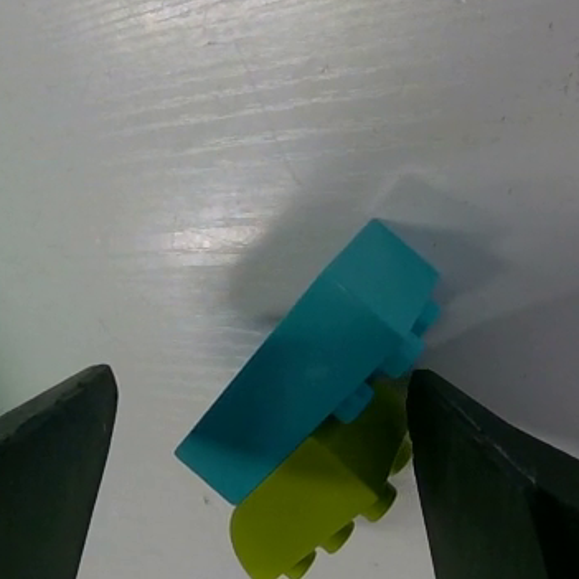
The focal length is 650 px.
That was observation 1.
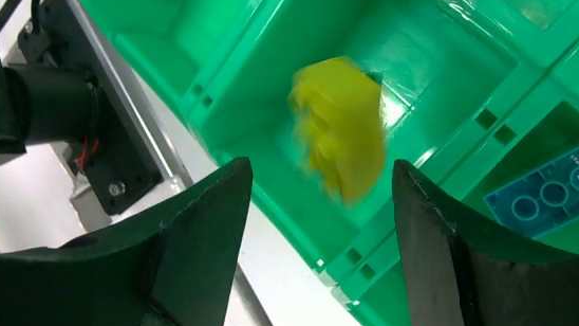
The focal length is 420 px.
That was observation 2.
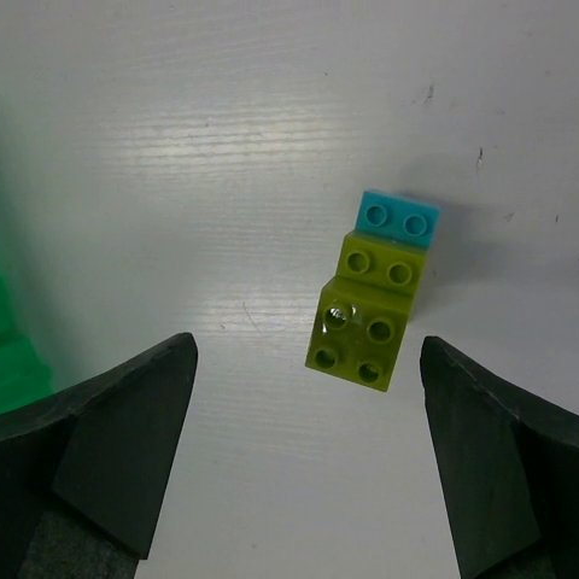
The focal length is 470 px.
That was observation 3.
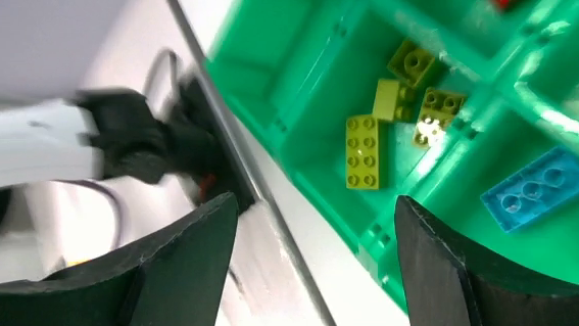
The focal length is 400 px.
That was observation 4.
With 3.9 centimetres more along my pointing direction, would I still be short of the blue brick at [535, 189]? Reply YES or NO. YES
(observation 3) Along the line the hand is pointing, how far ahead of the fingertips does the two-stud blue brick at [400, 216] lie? ~6.0 centimetres
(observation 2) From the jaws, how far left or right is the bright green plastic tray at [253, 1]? 3.7 centimetres left
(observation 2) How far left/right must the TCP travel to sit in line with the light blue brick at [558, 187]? 12.0 centimetres right
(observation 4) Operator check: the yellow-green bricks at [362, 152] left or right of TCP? right
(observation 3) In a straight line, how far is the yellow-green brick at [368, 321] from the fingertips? ~2.5 centimetres
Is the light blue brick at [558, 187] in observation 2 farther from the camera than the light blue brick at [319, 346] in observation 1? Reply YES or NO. YES
